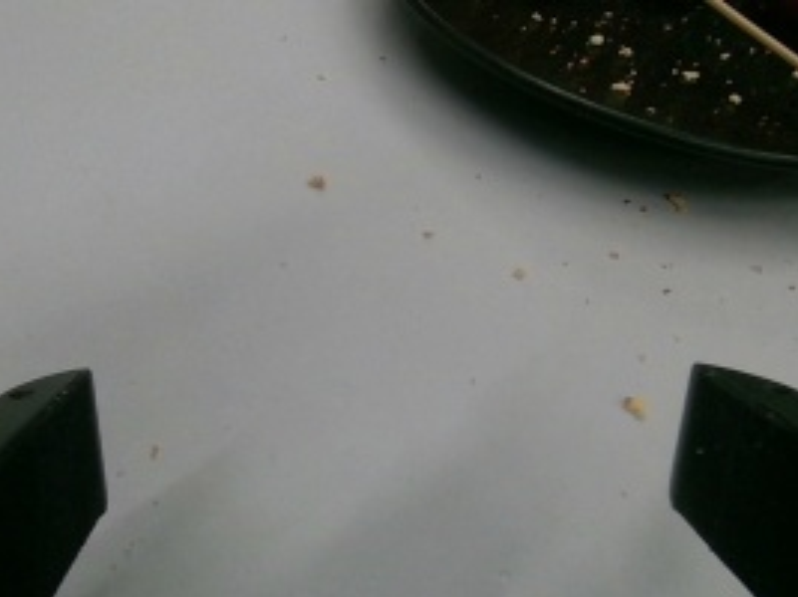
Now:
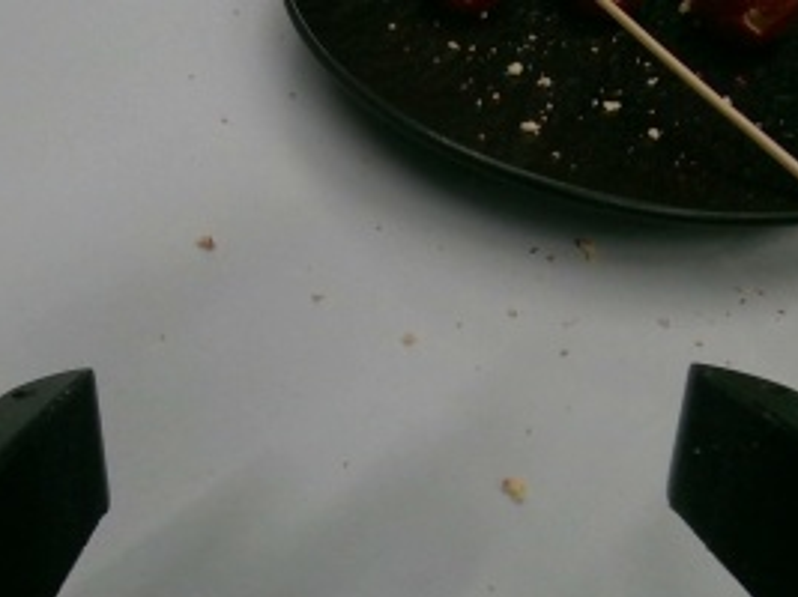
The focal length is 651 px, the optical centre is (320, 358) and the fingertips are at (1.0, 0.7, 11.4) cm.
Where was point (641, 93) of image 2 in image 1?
[716, 66]
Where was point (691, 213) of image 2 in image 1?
[790, 158]
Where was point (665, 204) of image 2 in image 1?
[760, 150]
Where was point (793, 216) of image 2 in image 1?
out of view
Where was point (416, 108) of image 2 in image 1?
[518, 63]
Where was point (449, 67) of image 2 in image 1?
[536, 35]
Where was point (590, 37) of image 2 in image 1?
[662, 15]
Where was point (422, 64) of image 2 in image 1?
[512, 30]
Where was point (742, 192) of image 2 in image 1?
out of view
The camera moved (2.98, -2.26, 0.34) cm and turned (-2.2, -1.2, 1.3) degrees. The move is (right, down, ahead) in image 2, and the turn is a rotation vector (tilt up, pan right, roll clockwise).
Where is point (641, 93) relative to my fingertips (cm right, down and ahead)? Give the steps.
Same point in image 1: (716, 66)
Lens distortion: small
With the camera's turn undone = (716, 66) rotated by (2.2, 1.2, -1.3) degrees = (735, 22)
Disparity in x = 735 - 641 = 94 px
Pixels from centre = 735 - 320 = 415 px
Depth = (focal length * move right - pixels from centre * move ahead) / disparity = (651 * 2.98 - 415 * 0.34) / 94 = (1939.98 - 141.1) / 94 = 1798.88 / 94 = 19.1 cm
Right of the camera = (x - centre x) * depth / focal length = (641 - 320) * 19.1 / 651 = 9.4 cm
Down from the camera = (y - centre y) * depth / focal length = (93 - 358) * 19.1 / 651 = -7.8 cm
Offset = (right, down, depth) - fingertips = (9.4, -7.8, 19.1) - (1.0, 0.7, 11.4) = (8.4, -8.5, 7.7) cm
If I closed now, would that point be between the fingertips? no
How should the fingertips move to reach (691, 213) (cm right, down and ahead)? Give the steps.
Same point in image 1: (790, 158)
Lens distortion: small
With the camera's turn undone = (790, 158) rotated by (2.2, 1.2, -1.3) degrees = (812, 116)
Disparity in x = 812 - 691 = 121 px
Pixels from centre = 812 - 320 = 492 px
Depth = (focal length * move right - pixels from centre * move ahead) / disparity = (651 * 2.98 - 492 * 0.34) / 121 = (1939.98 - 167.28) / 121 = 1772.7 / 121 = 14.7 cm
Right of the camera = (x - centre x) * depth / focal length = (691 - 320) * 14.7 / 651 = 8.4 cm
Down from the camera = (y - centre y) * depth / focal length = (213 - 358) * 14.7 / 651 = -3.3 cm
Offset = (right, down, depth) - fingertips = (8.4, -3.3, 14.7) - (1.0, 0.7, 11.4) = (7.4, -4.0, 3.3) cm
If I closed now, would that point be between the fingertips? no
